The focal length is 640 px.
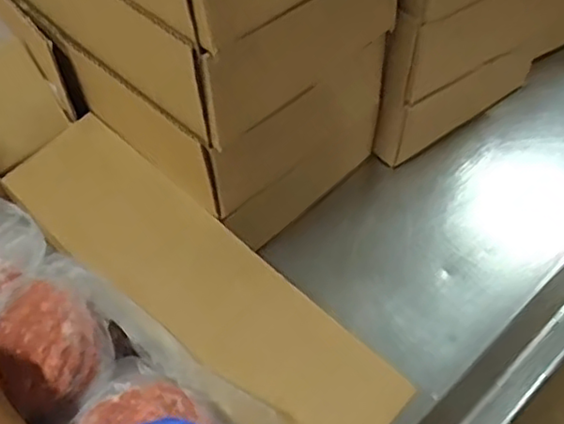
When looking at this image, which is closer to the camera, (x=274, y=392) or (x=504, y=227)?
(x=274, y=392)

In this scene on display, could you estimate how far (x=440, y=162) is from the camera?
0.731 m

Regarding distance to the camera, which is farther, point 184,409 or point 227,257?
point 227,257

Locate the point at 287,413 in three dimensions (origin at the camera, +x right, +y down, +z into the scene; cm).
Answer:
(0.3, 14.3, 47.1)

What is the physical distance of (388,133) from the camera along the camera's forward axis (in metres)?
0.677

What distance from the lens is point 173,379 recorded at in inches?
19.16

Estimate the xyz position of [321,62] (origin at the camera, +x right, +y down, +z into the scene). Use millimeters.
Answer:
(32, -121, 514)

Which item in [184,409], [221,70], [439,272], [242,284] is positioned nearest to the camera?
[221,70]

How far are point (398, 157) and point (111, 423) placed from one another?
399mm

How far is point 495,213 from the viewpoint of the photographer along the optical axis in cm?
72.4

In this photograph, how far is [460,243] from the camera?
678mm

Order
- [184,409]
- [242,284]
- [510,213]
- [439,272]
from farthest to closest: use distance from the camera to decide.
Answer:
[510,213]
[439,272]
[242,284]
[184,409]

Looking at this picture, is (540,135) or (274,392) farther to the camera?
(540,135)

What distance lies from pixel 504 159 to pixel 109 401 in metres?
0.504

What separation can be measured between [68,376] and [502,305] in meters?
0.402

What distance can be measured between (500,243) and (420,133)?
0.471 feet

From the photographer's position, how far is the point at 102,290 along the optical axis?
513mm

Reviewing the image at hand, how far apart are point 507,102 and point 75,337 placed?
563 mm

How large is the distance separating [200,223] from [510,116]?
419 mm

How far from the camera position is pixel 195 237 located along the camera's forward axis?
54.6 centimetres

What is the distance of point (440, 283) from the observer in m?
0.646

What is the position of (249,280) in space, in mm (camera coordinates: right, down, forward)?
(-28, 56, 532)

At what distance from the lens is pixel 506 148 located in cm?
74.8
